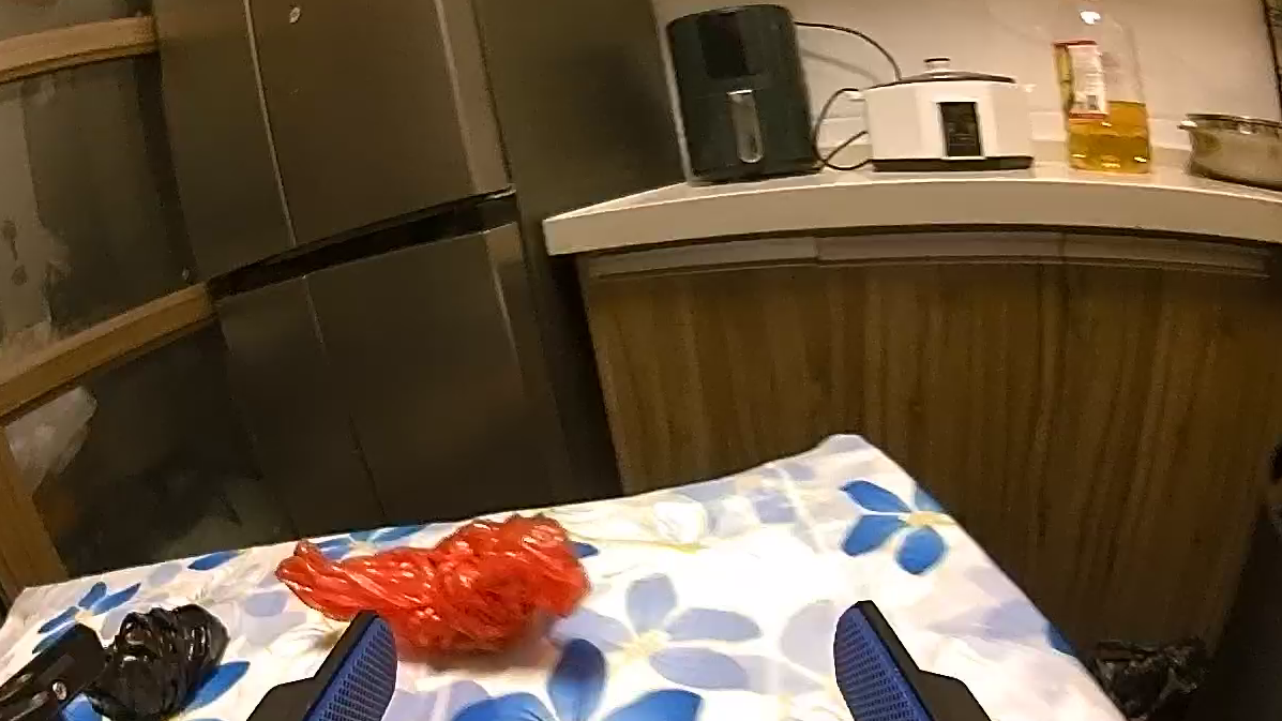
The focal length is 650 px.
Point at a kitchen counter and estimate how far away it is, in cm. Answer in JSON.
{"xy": [946, 206], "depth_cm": 59.7}
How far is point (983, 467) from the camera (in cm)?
72.6
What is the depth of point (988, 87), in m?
0.709
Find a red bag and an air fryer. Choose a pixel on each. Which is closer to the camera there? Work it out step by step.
Red bag: pixel (453, 586), depth ≈ 26.5 cm
Air fryer: pixel (742, 93), depth ≈ 89.9 cm
Compare the depths: 26.5 < 89.9
Closer to the camera: red bag
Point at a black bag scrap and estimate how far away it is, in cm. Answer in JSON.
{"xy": [1149, 677], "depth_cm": 52.7}
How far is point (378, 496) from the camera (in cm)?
103.8
